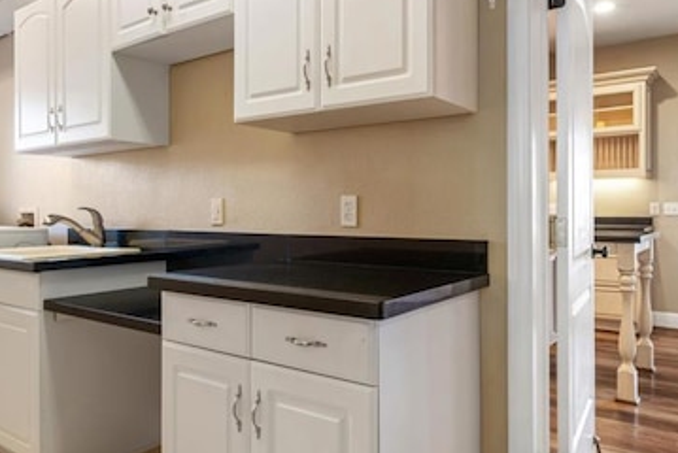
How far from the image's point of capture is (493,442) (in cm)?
179

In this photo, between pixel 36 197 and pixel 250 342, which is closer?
pixel 250 342

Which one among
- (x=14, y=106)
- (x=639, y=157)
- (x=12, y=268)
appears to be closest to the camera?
(x=12, y=268)

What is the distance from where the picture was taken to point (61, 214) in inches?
130

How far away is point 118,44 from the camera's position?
242 cm

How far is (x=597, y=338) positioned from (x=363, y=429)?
3.91 m

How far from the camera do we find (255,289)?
57.0 inches

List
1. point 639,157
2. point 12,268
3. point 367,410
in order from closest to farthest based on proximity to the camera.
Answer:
point 367,410, point 12,268, point 639,157

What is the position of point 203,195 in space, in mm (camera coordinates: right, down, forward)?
(-625, -147, 2570)

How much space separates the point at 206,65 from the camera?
2531 mm

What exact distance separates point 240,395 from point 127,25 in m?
1.71

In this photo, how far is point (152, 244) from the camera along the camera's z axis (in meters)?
2.75

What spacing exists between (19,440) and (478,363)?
5.90ft

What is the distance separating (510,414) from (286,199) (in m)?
1.12

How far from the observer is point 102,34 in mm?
2490

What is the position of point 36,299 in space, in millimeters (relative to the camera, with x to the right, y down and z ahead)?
(-1147, 271, 2139)

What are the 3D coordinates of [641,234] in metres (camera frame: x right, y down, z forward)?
(1.80, 0.04, 3.41)

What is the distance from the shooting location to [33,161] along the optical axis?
348 centimetres

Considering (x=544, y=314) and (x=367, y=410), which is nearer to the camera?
(x=367, y=410)

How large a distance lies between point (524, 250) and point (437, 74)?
0.59 m

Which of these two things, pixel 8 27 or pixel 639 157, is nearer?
pixel 8 27

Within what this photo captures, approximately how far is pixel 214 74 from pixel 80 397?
146 cm

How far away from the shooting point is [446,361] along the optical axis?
158 cm
